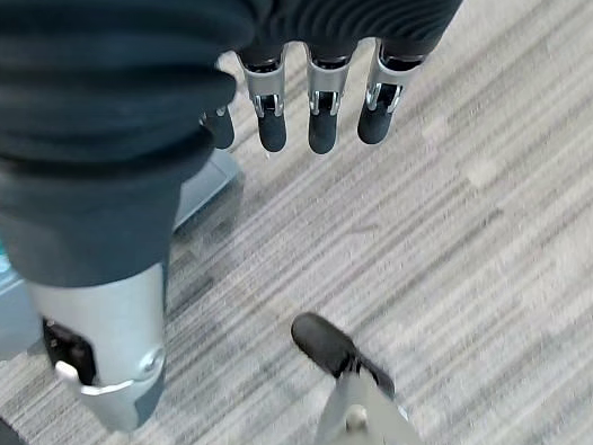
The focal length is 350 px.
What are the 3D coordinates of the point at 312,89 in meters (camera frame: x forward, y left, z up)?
(0.156, -0.007, 0.058)

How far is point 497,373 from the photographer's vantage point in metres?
0.543

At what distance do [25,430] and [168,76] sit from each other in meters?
0.789

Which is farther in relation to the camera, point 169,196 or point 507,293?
point 507,293

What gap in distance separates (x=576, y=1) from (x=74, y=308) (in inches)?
33.76

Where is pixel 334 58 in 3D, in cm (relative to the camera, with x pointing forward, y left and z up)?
(12.1, -1.3, 5.5)

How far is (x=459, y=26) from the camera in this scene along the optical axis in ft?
2.089

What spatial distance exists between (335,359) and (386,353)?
81mm

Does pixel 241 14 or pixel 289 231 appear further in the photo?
pixel 289 231

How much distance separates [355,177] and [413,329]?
262 mm

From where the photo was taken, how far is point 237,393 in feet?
1.842

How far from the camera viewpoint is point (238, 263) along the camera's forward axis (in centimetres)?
59.8

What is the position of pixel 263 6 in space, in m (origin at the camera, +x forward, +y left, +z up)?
(0.065, 0.006, 0.039)

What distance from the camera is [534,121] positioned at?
58.9 centimetres

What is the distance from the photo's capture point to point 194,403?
1.856 feet

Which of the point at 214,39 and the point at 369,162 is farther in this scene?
the point at 369,162

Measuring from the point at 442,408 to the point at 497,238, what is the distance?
0.907 ft

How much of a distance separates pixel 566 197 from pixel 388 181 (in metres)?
0.272

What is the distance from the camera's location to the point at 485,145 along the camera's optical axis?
0.591 m

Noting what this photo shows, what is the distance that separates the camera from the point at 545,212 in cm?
56.8

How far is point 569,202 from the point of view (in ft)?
1.858
